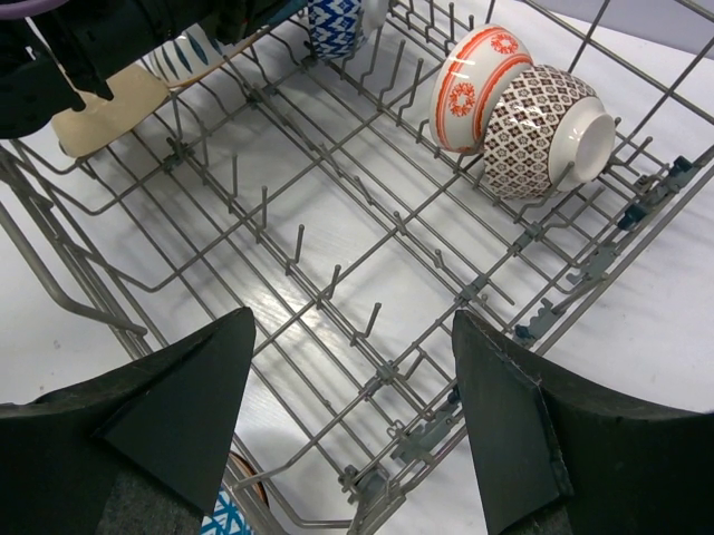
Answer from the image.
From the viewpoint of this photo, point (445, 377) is thirty-eight centimetres away.
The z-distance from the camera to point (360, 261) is forty-one centimetres.
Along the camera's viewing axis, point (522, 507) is eight centimetres out.
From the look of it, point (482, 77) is thirty-three centimetres from the camera.
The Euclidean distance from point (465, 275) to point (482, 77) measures seventeen centimetres.
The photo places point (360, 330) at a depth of forty centimetres.
